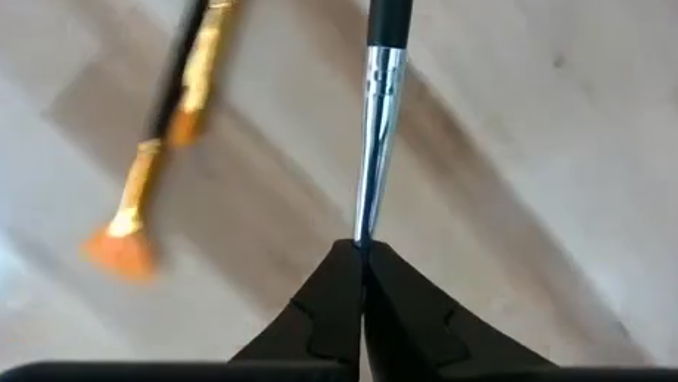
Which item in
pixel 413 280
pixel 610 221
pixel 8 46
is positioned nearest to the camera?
pixel 413 280

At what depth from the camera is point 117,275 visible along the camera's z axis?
15.0 cm

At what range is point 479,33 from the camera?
129mm

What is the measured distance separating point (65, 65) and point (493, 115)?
12.1cm

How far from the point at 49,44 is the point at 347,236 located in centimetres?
10.1

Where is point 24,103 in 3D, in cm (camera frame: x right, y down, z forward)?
(-9.0, -2.5, 13.2)

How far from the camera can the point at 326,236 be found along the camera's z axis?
0.148m

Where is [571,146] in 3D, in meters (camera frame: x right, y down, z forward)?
(0.067, -0.013, 0.140)

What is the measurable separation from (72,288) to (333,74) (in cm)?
10.9

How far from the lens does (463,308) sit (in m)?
0.075

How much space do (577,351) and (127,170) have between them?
15.8 centimetres

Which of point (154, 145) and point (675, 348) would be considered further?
point (675, 348)

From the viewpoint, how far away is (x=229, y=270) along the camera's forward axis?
0.151 meters

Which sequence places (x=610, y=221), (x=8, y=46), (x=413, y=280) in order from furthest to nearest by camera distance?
(x=610, y=221) > (x=8, y=46) > (x=413, y=280)

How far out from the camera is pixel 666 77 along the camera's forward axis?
0.441ft

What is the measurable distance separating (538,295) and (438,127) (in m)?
0.066

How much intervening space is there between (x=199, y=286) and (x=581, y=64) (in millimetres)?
131

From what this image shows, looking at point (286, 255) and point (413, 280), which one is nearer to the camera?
point (413, 280)

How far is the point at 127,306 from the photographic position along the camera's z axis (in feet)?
0.506

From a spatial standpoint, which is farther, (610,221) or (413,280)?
(610,221)

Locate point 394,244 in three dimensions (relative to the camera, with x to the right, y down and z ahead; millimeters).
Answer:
(17, 16, 149)

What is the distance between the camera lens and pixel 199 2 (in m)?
0.124

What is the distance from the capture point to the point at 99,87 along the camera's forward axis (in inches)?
5.15
